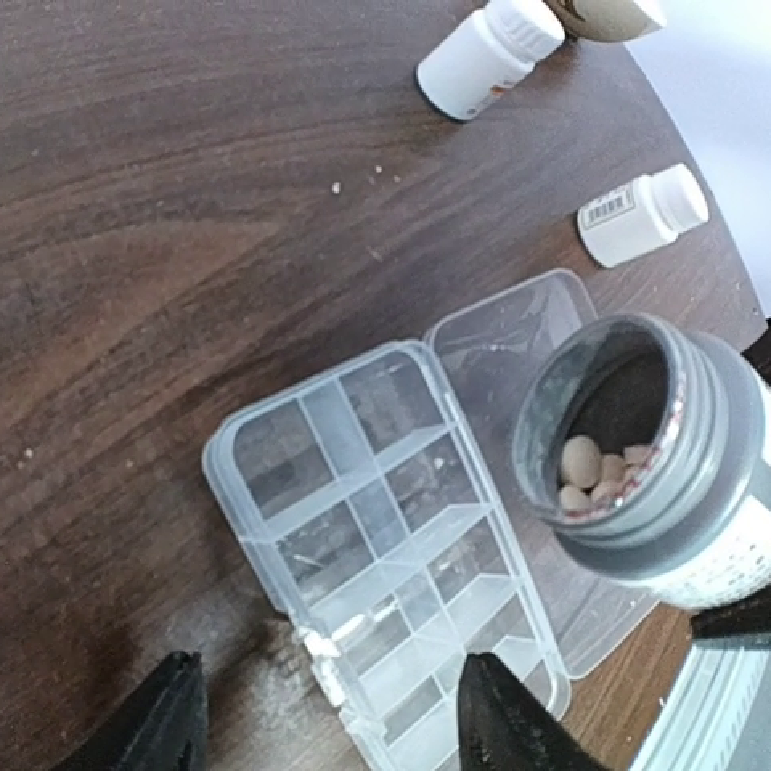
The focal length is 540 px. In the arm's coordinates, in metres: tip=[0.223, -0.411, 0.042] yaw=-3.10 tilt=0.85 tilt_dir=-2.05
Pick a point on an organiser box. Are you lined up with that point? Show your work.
Organiser box: at (330, 482)
Where the gripper would land, going straight down: (266, 655)
Error right in the picture ~ 0.016 m
Error up in the picture ~ 0.043 m
Picture right, in the arm's axes = (cos(yaw), sin(yaw)) = (cos(-3.10), sin(-3.10)) = (-0.999, -0.042)
Picture up, in the arm's axes = (-sin(yaw), cos(yaw)) = (0.042, -0.999)
Move = error right * picture right + error up * picture up = 0.016 * (-0.999, -0.042) + 0.043 * (0.042, -0.999) = (-0.014, -0.044) m
Goal = tip + move = (0.223, -0.411) + (-0.014, -0.044) = (0.209, -0.455) m
Distance to move = sqrt((-0.014)**2 + (-0.044)**2) = 0.046 m
Lined up (within 0.02 m)? 0.046 >= 0.02, so no
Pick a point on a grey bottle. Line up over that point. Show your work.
Grey bottle: at (675, 468)
Where the gripper would land, going straight down: (266, 655)
Error right in the picture ~ 0.029 m
Error up in the picture ~ 0.036 m
Picture right, in the arm's axes = (cos(yaw), sin(yaw)) = (cos(-3.10), sin(-3.10)) = (-0.999, -0.042)
Picture up, in the arm's axes = (-sin(yaw), cos(yaw)) = (0.042, -0.999)
Move = error right * picture right + error up * picture up = 0.029 * (-0.999, -0.042) + 0.036 * (0.042, -0.999) = (-0.027, -0.037) m
Goal = tip + move = (0.223, -0.411) + (-0.027, -0.037) = (0.196, -0.448) m
Distance to move = sqrt((-0.027)**2 + (-0.037)**2) = 0.046 m
Lined up to begin with (within 0.02 m)? 0.046 >= 0.02, so no
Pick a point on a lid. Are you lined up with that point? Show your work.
Lid: at (506, 344)
Where the gripper would land, going straight down: (266, 655)
Error right in the picture ~ 0.087 m
Error up in the picture ~ 0.097 m
Picture right, in the arm's axes = (cos(yaw), sin(yaw)) = (cos(-3.10), sin(-3.10)) = (-0.999, -0.042)
Picture up, in the arm's axes = (-sin(yaw), cos(yaw)) = (0.042, -0.999)
Move = error right * picture right + error up * picture up = 0.087 * (-0.999, -0.042) + 0.097 * (0.042, -0.999) = (-0.083, -0.101) m
Goal = tip + move = (0.223, -0.411) + (-0.083, -0.101) = (0.140, -0.512) m
Distance to move = sqrt((-0.083)**2 + (-0.101)**2) = 0.131 m
Lined up (within 0.02 m)? 0.131 >= 0.02, so no
